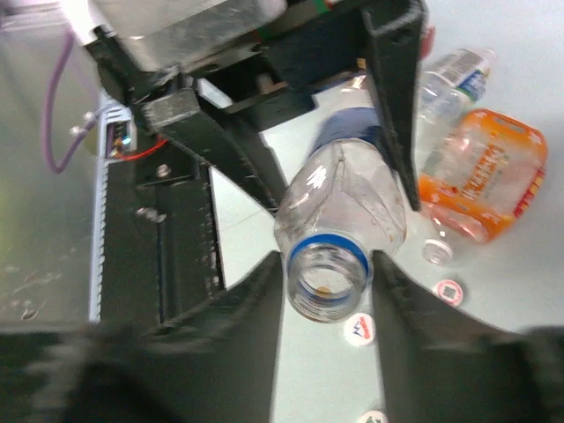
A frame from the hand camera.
### So to get the white cap at pixel (359, 334) to the bottle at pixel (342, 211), are we moving it closer to the camera or farther from the camera?
closer

### Which way must the white cap at pixel (359, 334) move, left or right in the image, to line up with the gripper?
left

### Answer down or up: on screen, which way is the bottle from the white cap at pixel (359, 334)?
up

